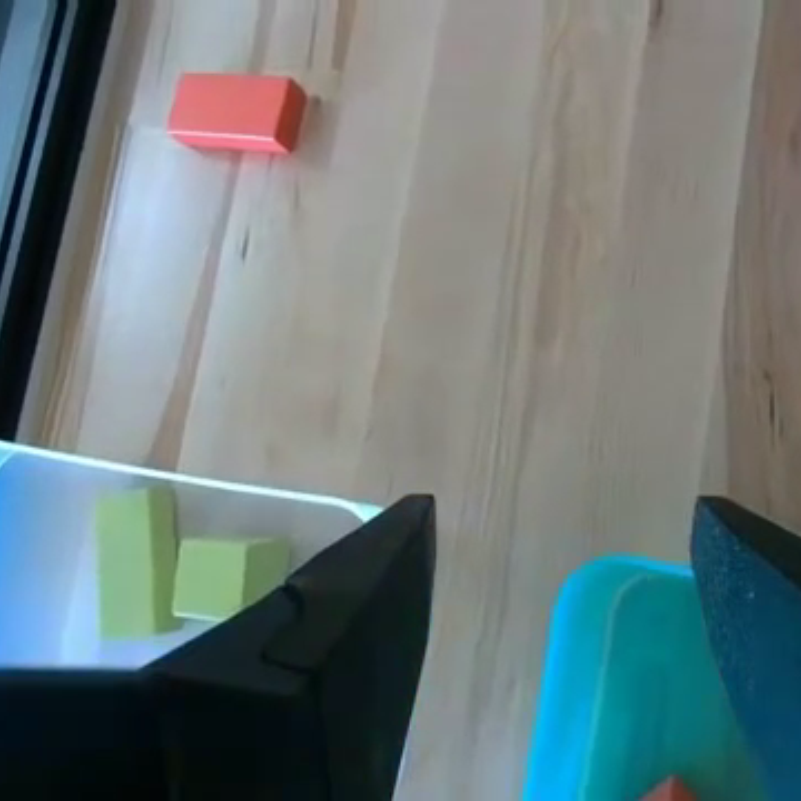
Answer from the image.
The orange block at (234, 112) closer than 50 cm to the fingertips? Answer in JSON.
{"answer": true}

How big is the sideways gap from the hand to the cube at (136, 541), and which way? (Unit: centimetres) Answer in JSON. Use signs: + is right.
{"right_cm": -17}

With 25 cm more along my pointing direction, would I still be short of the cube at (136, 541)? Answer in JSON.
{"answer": false}

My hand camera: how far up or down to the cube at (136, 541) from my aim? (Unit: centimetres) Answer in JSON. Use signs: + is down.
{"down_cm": 10}

